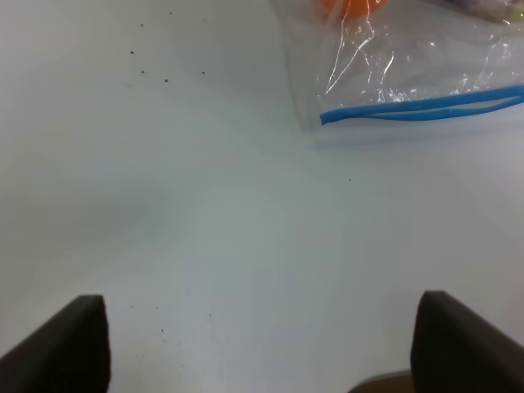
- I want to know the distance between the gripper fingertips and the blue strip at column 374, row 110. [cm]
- I'd put it at 35.6 cm.
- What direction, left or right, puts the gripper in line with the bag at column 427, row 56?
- Right, judging by the image.
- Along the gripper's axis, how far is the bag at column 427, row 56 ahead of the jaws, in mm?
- Around 389 mm forward.
